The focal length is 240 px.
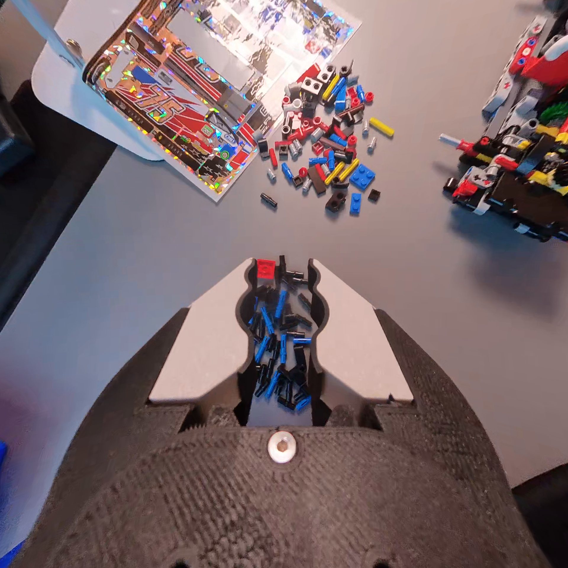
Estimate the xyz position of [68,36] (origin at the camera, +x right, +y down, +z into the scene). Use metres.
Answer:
(-0.204, -0.235, 0.226)

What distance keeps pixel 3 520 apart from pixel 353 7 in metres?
0.567

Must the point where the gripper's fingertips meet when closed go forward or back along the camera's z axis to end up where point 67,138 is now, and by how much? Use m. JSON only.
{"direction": "forward", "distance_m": 0.075}

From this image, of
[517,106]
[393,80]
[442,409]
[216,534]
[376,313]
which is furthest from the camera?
[393,80]

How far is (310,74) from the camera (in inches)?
8.24

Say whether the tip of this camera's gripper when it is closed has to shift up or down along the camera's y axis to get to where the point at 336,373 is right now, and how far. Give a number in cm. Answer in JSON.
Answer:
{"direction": "down", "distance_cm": 4.1}

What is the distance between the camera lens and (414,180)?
0.205 m

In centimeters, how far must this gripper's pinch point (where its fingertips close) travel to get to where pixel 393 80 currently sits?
19.7

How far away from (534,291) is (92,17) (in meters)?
0.464

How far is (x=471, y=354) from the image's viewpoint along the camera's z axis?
19.8cm

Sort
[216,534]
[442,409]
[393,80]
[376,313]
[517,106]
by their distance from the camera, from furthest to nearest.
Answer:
[393,80]
[517,106]
[376,313]
[442,409]
[216,534]

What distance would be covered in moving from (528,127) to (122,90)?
1.071 feet

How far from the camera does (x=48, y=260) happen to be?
226mm

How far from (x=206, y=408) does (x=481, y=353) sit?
0.229 meters

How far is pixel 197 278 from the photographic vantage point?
21.7 cm

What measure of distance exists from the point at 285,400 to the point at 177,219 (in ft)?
0.614

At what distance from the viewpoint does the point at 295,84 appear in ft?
0.672

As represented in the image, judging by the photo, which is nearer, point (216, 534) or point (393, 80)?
point (216, 534)

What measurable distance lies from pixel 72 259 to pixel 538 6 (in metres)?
0.463

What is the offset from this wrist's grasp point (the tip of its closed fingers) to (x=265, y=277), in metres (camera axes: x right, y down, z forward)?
(-0.016, 0.008, 0.054)

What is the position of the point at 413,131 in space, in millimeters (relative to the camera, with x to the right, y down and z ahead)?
(112, -131, 206)

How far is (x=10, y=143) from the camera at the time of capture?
210 millimetres

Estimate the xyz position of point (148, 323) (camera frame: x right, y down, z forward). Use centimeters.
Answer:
(-12.4, 3.6, 21.9)

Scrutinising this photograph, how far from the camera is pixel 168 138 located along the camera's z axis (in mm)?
214

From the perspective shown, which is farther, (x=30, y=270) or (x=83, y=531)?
(x=30, y=270)

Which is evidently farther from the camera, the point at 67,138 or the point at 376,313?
the point at 67,138

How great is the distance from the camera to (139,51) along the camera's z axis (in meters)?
0.211
